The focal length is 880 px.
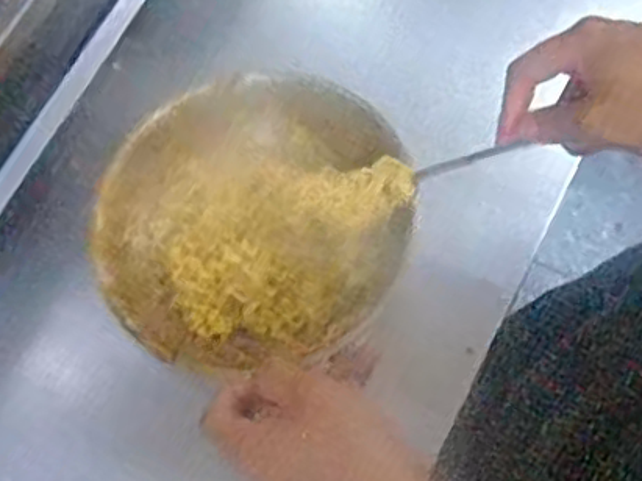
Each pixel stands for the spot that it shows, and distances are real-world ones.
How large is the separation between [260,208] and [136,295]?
0.096 metres

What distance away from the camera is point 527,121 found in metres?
0.470

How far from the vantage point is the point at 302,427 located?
0.450 metres

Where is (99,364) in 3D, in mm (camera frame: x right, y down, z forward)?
(-179, 100, 708)

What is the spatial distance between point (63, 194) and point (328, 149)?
271 mm

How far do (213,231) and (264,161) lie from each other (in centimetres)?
5.8

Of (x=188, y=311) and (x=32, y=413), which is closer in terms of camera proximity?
(x=188, y=311)

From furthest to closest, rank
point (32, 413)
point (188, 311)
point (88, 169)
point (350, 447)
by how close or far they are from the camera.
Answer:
point (88, 169)
point (32, 413)
point (188, 311)
point (350, 447)

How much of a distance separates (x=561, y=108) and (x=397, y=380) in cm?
21.8

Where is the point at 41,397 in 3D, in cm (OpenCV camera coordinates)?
(-21.0, 11.8, 65.9)

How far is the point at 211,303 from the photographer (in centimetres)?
53.6

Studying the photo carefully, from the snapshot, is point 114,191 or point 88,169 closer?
point 114,191

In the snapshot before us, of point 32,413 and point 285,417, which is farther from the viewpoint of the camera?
point 32,413

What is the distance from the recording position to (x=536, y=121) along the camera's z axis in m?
0.468

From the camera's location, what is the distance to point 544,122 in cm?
46.7

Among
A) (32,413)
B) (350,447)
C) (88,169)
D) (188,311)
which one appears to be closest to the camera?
(350,447)

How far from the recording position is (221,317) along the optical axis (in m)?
0.535

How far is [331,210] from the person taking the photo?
1.693ft

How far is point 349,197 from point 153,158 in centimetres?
13.6

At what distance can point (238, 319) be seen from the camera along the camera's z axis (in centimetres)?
53.6

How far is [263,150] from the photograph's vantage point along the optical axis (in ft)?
1.881

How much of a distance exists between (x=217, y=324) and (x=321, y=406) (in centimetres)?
10.8

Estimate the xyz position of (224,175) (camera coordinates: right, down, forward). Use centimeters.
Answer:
(-6.3, -4.2, 57.0)
